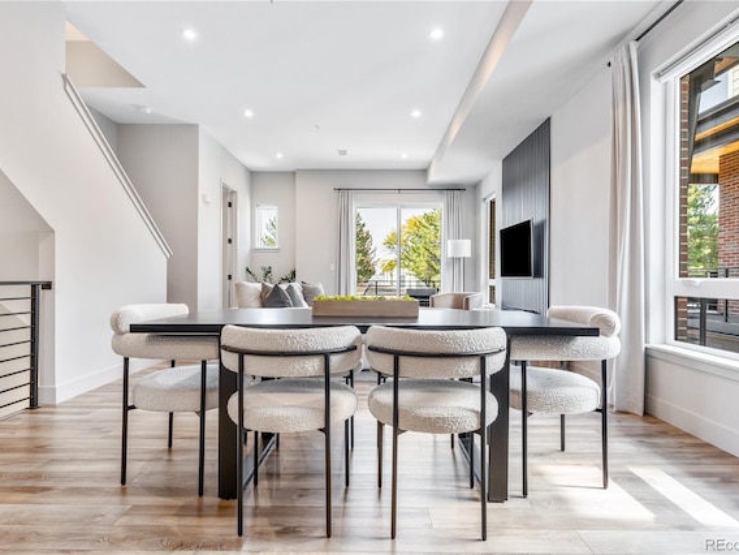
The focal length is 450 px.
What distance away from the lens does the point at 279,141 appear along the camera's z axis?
6.58 metres

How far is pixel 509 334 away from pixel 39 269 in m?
3.42

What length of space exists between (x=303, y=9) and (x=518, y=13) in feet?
5.03

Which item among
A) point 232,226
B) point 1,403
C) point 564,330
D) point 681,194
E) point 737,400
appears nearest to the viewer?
point 564,330

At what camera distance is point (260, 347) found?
155cm

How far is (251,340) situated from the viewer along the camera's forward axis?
156 cm

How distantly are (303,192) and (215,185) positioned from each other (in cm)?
211

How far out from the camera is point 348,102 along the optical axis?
509 cm

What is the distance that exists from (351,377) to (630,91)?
2716 mm

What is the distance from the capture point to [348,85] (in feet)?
15.2

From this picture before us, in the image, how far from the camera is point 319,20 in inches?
135

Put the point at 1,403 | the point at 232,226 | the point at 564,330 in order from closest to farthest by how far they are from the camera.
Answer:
1. the point at 564,330
2. the point at 1,403
3. the point at 232,226

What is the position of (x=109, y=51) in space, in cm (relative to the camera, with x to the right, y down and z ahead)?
(-229, -199, 395)

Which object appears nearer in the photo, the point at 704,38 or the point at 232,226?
the point at 704,38

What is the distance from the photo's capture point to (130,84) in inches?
186

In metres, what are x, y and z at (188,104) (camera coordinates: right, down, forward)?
(-2.09, -1.99, 5.16)

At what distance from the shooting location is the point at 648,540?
1.62 metres

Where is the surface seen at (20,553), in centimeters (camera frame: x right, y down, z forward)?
(-120, 94, 154)

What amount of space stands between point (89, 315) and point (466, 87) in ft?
13.6

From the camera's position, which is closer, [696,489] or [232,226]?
[696,489]

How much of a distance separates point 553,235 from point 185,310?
3.70m

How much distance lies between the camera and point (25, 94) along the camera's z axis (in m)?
3.06

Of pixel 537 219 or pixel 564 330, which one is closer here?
pixel 564 330
